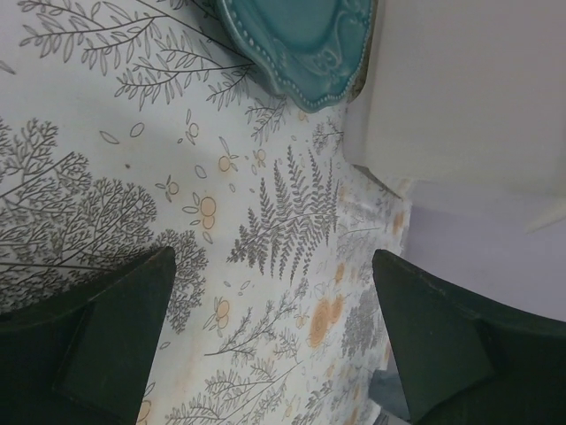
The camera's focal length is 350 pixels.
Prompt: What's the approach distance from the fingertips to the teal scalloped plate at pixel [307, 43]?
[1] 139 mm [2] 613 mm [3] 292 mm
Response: [1] 139 mm

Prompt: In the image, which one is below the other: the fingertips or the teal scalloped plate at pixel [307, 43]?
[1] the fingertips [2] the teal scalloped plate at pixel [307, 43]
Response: [1] the fingertips

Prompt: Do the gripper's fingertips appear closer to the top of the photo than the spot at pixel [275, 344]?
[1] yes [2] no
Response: [1] yes

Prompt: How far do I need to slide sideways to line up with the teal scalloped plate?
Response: 20 mm to the right

